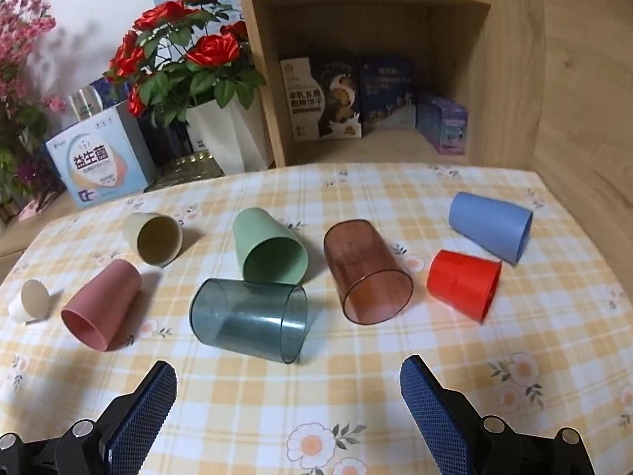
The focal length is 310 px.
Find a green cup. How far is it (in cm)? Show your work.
Location: (272, 256)
Opposite edges: (236, 243), (305, 248)
Size in pixels = sqrt((305 - 236)**2 + (248 - 243)**2) = 69 px
True size ~ 7.3 cm
Distance from the camera = focal length * true size / size in pixels = 310 * 7.3 / 69 = 32.8 cm
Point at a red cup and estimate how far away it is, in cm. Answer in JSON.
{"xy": [464, 282], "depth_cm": 24.4}
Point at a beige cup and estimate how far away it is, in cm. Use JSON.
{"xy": [155, 235], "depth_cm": 39.6}
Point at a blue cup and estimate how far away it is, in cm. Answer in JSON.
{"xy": [494, 224], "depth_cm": 29.1}
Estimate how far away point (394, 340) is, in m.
0.270
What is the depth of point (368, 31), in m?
0.568
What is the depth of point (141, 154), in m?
0.649
